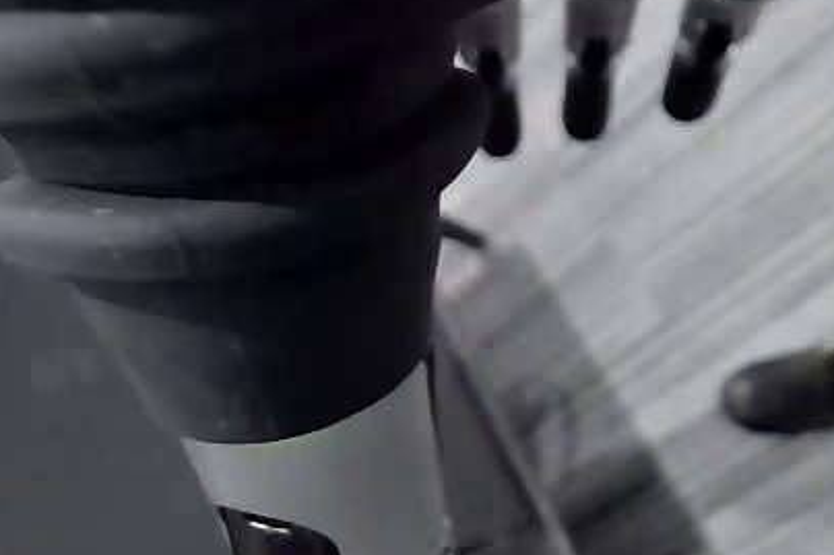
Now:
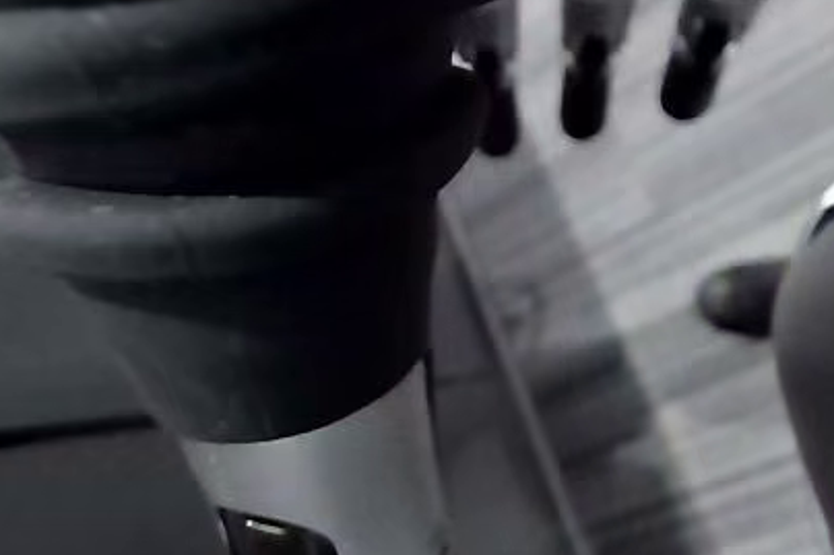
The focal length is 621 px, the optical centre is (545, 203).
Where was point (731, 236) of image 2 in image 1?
[743, 335]
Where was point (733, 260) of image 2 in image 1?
[750, 359]
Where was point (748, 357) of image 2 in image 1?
[784, 458]
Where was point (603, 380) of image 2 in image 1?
[639, 499]
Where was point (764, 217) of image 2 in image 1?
[772, 313]
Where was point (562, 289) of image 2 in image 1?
[583, 407]
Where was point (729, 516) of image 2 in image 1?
out of view
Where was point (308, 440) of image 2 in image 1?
on the gripper
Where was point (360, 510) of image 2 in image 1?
on the gripper
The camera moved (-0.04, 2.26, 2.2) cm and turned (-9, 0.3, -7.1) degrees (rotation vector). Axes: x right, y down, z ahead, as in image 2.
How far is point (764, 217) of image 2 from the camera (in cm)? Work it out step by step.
Same point in image 1: (772, 313)
Lens distortion: small
Without the rotation = (772, 313) rotated by (9, -0.3, 7.1) degrees = (755, 241)
Parallax in y = 241 − 217 = 24 px
Pixels from centre = 241 − 203 = 38 px
Depth = (focal length × move down − pixels from centre × move ahead) ÷ parallax = (621 × 2.26 − 38 × 2.2) ÷ 24 = (1403.46 − 83.6) ÷ 24 = 1319.86 ÷ 24 = 55.0 cm
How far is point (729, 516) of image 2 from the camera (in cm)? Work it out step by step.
Same point in image 1: out of view, so can't triangulate
Estimated depth ≈ 54.2 cm
